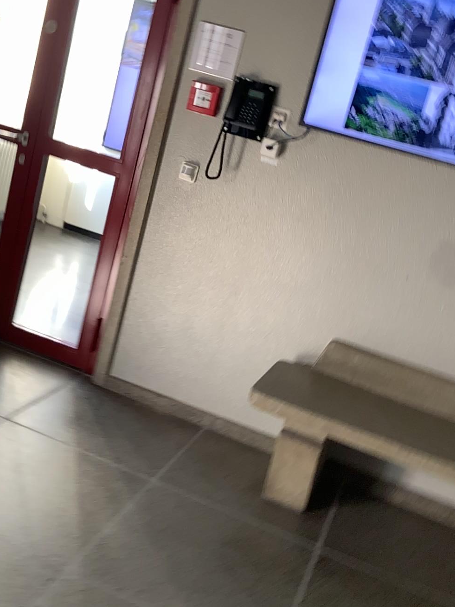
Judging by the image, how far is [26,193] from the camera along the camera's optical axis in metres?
3.71

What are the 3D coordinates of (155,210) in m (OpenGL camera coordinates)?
(-0.34, 0.44, -3.50)

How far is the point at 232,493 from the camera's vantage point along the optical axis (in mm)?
3074

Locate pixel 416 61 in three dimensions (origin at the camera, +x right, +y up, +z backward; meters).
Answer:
(0.76, 0.98, -2.96)

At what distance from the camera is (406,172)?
3.11m

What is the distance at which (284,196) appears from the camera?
130 inches

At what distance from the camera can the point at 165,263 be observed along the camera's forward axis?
3532mm

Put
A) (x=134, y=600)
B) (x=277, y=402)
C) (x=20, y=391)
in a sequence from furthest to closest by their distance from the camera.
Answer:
(x=20, y=391), (x=277, y=402), (x=134, y=600)

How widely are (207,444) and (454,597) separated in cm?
122

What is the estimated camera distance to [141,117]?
3435mm

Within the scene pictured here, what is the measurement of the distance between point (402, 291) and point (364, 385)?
17.4 inches

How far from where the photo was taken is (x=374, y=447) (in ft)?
9.20

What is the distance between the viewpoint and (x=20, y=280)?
413 centimetres

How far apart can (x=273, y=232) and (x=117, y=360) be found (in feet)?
3.35

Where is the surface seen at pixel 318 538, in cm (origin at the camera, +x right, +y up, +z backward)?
(36, -91, -293)

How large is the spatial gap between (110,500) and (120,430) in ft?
1.91

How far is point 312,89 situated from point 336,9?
0.34 metres

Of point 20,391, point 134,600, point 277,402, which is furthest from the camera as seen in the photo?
point 20,391

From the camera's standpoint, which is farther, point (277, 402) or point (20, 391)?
point (20, 391)

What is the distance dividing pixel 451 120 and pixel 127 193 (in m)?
1.49

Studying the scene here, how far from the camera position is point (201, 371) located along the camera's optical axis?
11.7ft
